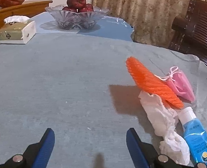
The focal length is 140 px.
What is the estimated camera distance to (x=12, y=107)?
18.7 centimetres

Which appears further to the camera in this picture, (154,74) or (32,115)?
(154,74)

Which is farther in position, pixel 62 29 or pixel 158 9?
pixel 158 9

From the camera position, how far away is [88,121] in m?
0.193

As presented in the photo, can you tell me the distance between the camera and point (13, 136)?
0.490 feet

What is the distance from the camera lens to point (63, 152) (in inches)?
5.87

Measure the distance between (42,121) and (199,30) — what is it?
1.931 m

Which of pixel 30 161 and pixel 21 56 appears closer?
pixel 30 161

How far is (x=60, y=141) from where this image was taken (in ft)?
0.524

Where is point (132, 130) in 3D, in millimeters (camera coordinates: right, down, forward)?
(25, 38, 113)

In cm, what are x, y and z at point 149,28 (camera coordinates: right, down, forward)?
(71.7, -87.2, 201.6)

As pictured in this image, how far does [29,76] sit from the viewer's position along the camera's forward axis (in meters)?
0.255

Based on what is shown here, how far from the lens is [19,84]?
234 mm

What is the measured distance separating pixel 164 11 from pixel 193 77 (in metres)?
1.872

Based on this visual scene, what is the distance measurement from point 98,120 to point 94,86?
0.079 metres

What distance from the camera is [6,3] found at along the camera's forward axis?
862 millimetres

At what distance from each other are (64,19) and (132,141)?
0.522 m
